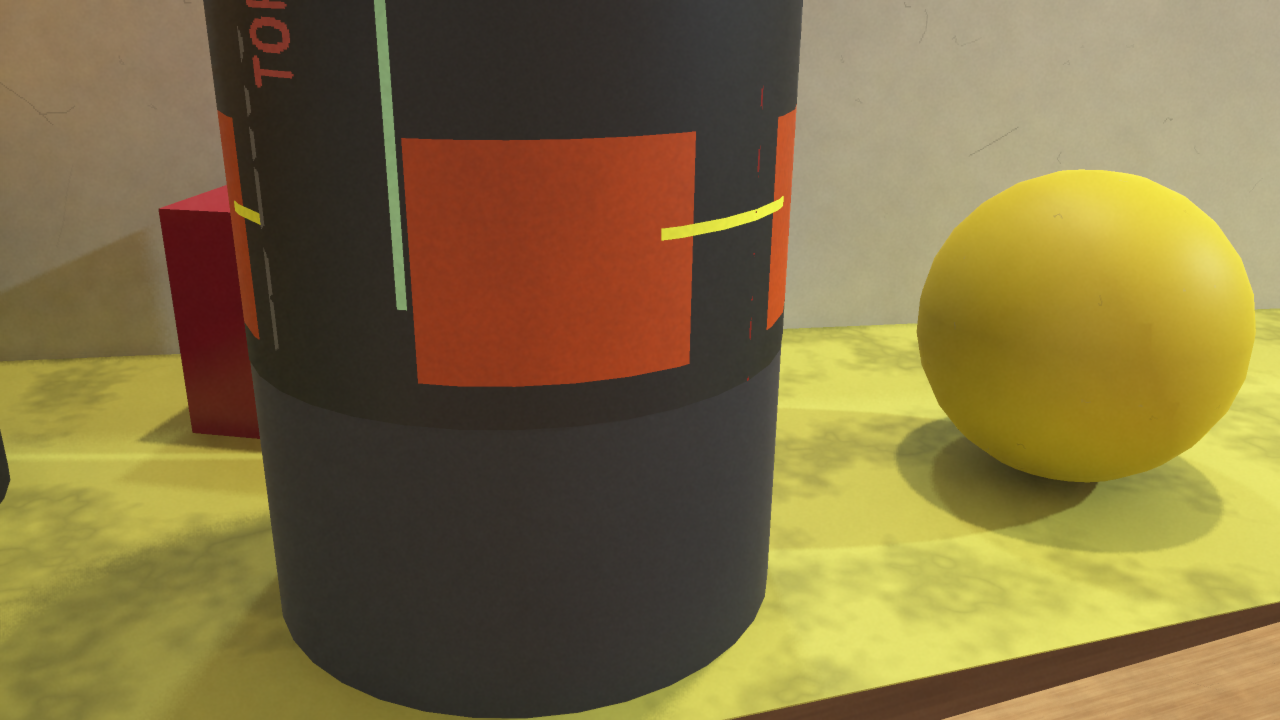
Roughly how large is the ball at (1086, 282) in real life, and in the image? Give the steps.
Physical span ≈ 5.4 cm
Opposite edges: (1086, 170), (1086, 481)
Span in the image = 481 − 170 = 311 px
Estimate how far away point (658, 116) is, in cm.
11.1
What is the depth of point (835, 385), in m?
0.241
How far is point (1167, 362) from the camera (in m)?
0.165
